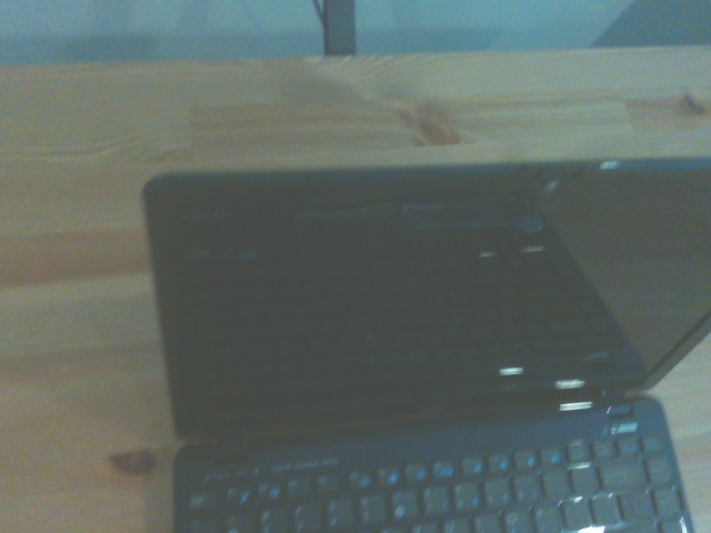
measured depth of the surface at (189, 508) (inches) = 13.9
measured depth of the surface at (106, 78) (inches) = 19.3
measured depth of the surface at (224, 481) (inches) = 14.3
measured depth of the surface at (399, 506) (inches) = 14.6
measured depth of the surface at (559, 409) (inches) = 16.1
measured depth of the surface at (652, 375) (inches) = 16.3
